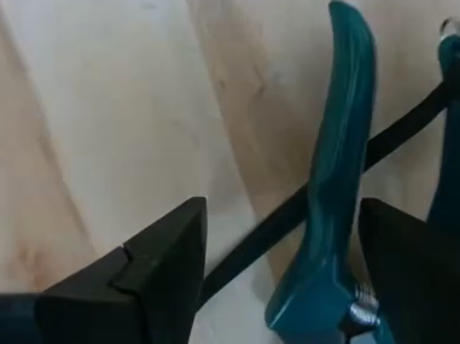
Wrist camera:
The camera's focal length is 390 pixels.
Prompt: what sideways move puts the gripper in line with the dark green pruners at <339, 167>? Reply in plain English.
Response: The left-right offset of the dark green pruners at <339, 167> with respect to the end effector is 1.2 cm right.

